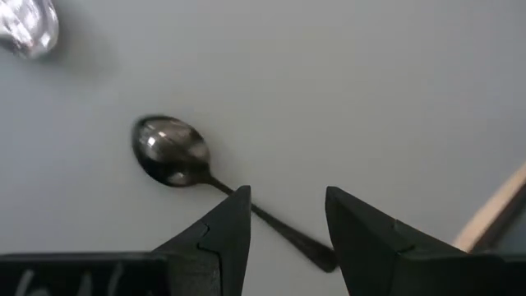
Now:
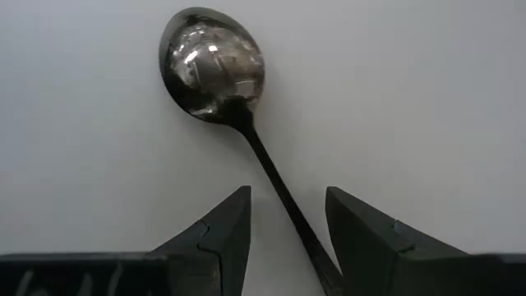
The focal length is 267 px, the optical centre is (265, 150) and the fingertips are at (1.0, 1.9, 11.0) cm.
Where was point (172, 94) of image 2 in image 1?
[148, 172]
